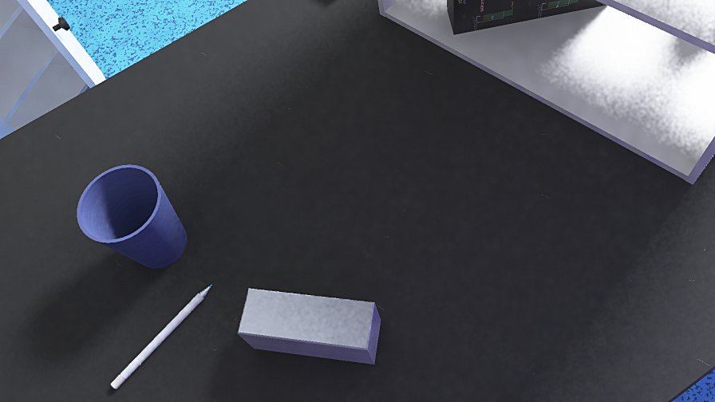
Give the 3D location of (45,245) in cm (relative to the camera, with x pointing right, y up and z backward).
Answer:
(-33.9, -4.8, -67.9)

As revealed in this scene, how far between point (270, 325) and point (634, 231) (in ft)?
1.154

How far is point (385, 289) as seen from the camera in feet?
1.978

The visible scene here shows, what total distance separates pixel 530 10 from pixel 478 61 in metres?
0.082

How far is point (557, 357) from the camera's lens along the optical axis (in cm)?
55.2

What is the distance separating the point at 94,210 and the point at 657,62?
23.60 inches

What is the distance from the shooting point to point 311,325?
53.9 centimetres

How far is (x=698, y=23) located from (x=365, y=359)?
386mm

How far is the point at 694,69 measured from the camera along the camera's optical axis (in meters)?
0.659

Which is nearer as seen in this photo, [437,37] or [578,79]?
[578,79]

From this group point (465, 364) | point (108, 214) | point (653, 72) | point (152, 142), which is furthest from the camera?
point (152, 142)

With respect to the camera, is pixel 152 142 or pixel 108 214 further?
pixel 152 142

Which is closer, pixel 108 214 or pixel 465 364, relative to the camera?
pixel 465 364

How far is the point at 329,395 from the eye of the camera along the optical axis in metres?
0.564

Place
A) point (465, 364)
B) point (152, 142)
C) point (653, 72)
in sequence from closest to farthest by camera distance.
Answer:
point (465, 364)
point (653, 72)
point (152, 142)

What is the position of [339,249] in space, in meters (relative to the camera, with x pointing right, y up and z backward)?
(-0.018, -0.049, -0.629)

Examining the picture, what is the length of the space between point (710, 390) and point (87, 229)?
40.69 inches

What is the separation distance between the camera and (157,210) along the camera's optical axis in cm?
56.8

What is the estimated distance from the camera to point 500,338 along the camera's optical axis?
56.6 cm

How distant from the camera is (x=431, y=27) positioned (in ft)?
2.413

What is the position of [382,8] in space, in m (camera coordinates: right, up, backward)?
(0.030, 0.232, -0.753)

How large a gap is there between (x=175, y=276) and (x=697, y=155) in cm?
53.5

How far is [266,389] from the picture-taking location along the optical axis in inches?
22.60
